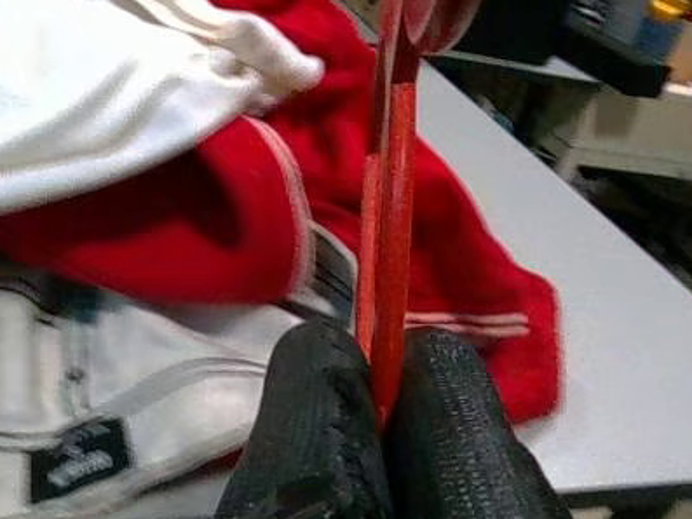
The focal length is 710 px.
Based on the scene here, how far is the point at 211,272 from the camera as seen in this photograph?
246 millimetres

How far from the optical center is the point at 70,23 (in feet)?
0.750

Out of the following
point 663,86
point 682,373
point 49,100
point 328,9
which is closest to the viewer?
point 49,100

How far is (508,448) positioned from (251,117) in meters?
0.208

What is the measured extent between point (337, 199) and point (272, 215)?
6.3 centimetres

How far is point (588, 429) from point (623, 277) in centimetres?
19.2

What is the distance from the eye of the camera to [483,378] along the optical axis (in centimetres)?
7.8

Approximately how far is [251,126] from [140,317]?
80 mm

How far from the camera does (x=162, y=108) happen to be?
0.716ft

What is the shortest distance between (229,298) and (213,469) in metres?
0.061

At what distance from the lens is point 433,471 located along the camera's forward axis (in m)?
0.064

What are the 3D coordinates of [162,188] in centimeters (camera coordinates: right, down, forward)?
(-6.3, -2.4, 24.3)

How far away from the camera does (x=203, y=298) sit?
24.7 centimetres

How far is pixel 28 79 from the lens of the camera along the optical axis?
215 millimetres

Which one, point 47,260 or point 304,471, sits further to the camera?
point 47,260

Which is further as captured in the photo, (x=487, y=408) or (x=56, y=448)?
(x=56, y=448)

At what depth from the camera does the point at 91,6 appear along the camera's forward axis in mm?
236

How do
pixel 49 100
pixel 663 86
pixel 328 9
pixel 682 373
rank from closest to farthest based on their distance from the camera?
pixel 49 100, pixel 328 9, pixel 682 373, pixel 663 86

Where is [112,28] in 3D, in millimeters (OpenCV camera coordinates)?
(-76, -74, 231)

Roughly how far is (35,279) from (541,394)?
222 mm

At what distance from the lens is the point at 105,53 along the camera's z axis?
0.735 feet

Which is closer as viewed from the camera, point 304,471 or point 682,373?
point 304,471

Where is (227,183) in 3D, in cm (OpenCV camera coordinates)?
(-3.9, -2.5, 23.2)
